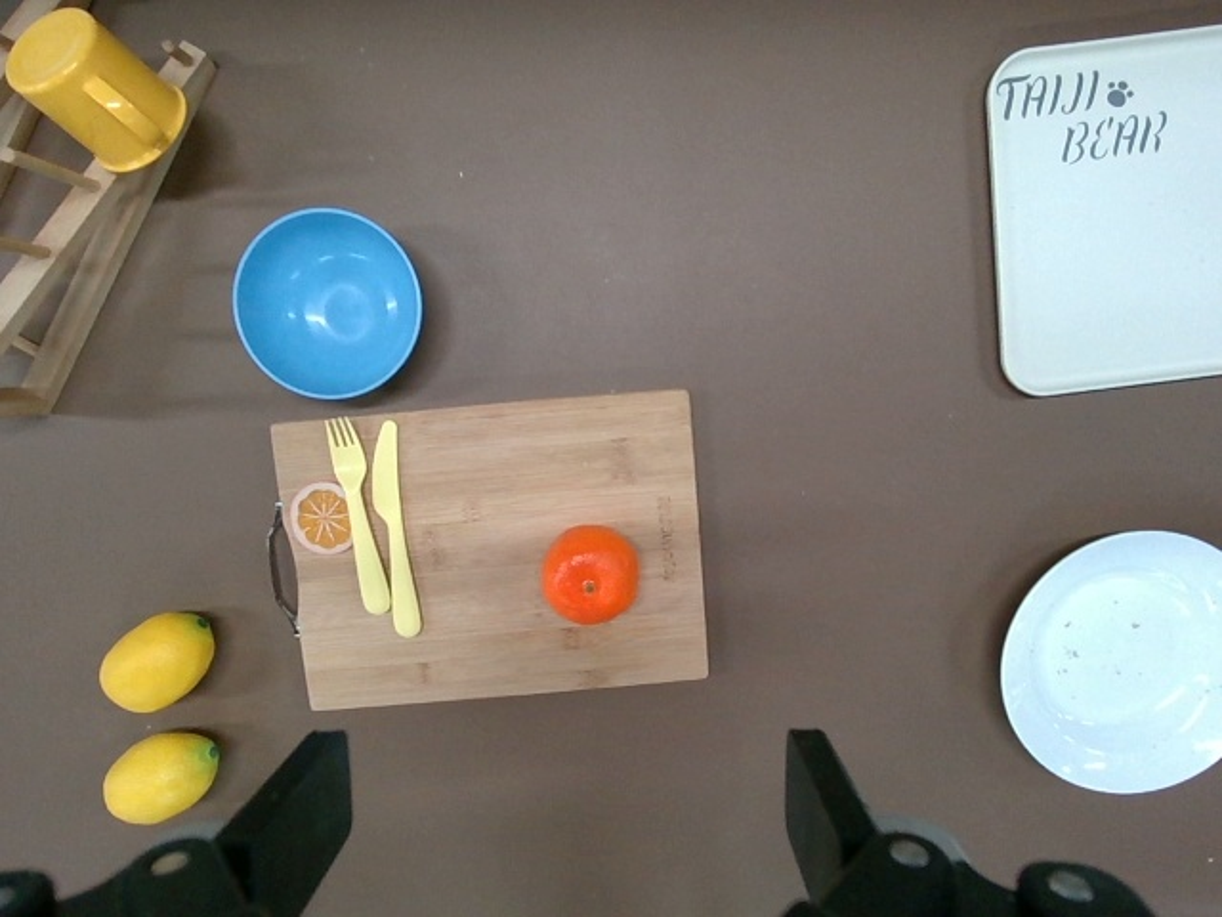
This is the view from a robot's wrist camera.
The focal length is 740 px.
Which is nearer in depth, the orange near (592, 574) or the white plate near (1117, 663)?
the orange
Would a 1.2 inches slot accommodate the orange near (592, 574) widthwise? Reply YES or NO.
NO
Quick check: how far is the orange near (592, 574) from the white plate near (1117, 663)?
45.6 centimetres
